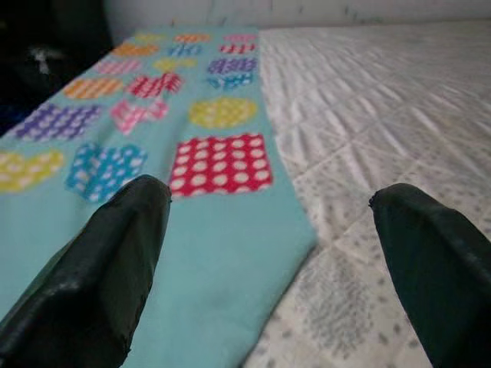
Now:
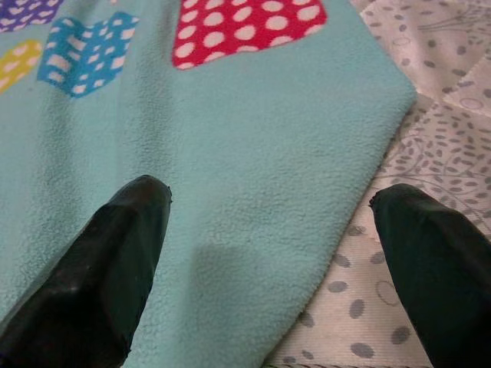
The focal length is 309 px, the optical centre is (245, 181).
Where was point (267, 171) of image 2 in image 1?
[226, 274]
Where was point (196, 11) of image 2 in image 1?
[188, 158]
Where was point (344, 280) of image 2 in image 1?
[265, 347]
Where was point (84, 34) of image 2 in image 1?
[101, 156]
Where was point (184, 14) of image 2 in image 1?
[179, 157]
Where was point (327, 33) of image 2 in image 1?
[271, 190]
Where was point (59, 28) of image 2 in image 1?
[85, 150]
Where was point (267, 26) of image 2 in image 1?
[235, 178]
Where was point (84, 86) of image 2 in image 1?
[98, 196]
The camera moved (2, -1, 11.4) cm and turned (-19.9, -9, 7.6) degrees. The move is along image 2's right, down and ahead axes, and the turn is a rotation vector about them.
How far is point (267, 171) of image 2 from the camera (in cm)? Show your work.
In image 1: (226, 274)
Lens distortion: small
With the camera's turn undone = (226, 274) rotated by (19.9, 9, -7.6) degrees = (280, 163)
Parallax in x = 280 - 267 = 13 px
Pixels from centre = 280 - 245 = 35 px
Depth = (focal length · move right - pixels from centre · move ahead) / parallax = (309 · 2 - 35 · 11.4) / 13 = (618 - 399) / 13 = 219 / 13 = 16.8 cm
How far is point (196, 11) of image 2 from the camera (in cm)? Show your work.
In image 1: (188, 158)
Lens distortion: small
With the camera's turn undone = (188, 158) rotated by (19.9, 9, -7.6) degrees = (225, 49)
Parallax in y = 49 - 11 = 38 px
Pixels from centre = 49 - 181 = -132 px
Depth = (focal length · move down - pixels from centre · move ahead) / parallax = (309 · (-1) - (-132) · 11.4) / 38 = (-309 - (-1504.8)) / 38 = 1195.8 / 38 = 31.5 cm
